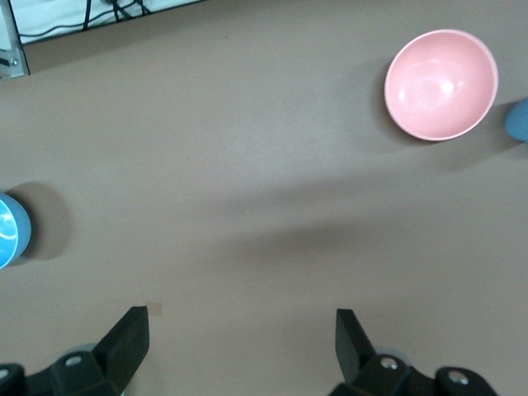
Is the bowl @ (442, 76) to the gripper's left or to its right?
right

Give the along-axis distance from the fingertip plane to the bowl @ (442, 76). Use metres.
0.288

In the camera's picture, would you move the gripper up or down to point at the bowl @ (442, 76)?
up

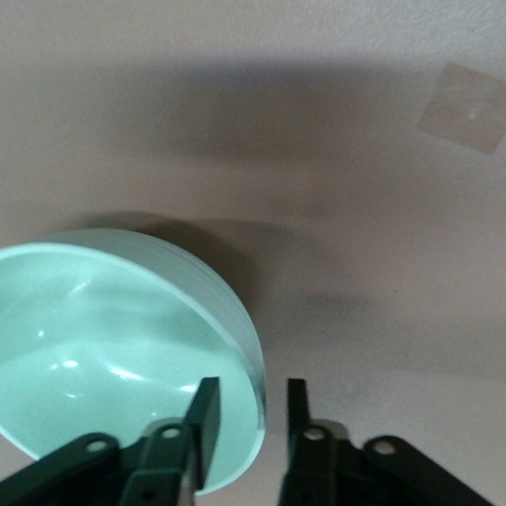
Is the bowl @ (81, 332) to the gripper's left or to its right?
left

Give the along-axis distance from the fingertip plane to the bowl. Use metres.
0.042

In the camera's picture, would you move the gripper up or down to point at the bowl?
up

